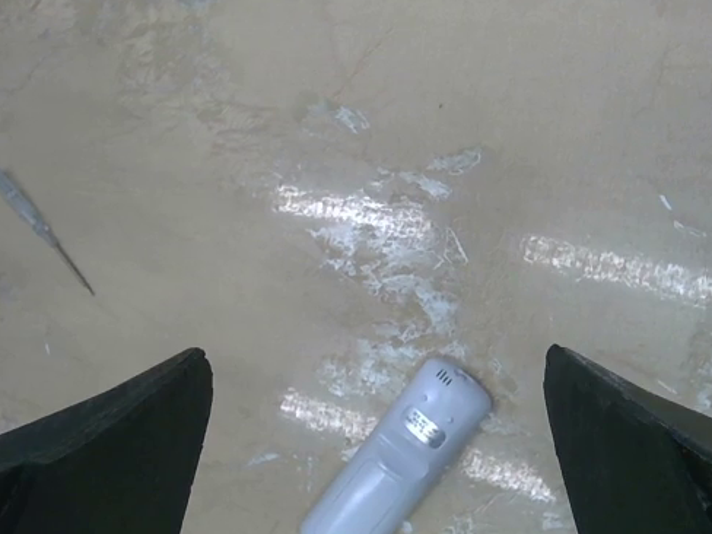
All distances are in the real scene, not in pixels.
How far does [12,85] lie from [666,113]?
18.74 inches

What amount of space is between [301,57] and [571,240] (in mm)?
211

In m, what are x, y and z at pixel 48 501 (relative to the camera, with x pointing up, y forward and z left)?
(-0.032, 0.077, 0.042)

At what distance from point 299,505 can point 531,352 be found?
0.570 feet

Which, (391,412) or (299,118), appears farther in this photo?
(299,118)

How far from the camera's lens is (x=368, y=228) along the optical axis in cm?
35.9

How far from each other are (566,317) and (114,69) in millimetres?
366

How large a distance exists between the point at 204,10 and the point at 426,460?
339mm

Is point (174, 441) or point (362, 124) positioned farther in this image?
point (362, 124)

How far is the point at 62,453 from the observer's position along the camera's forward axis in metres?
0.082

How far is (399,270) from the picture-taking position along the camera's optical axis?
35.0 centimetres

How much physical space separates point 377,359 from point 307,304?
0.058m

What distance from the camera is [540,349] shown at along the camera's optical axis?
31.8 centimetres

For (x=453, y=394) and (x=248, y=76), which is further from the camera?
(x=248, y=76)

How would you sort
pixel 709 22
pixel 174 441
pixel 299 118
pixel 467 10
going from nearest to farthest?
pixel 174 441, pixel 709 22, pixel 467 10, pixel 299 118

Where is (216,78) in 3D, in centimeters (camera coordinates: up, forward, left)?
(13.1, 40.7, 9.6)

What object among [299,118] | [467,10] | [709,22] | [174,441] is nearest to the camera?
[174,441]

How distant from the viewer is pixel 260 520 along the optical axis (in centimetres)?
36.5

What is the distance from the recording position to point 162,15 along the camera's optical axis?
1.405ft

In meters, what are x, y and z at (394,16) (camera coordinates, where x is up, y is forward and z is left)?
(0.158, 0.367, -0.025)

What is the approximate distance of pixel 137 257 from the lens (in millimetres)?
416

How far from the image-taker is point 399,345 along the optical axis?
346 mm

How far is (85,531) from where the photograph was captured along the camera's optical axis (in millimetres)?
87
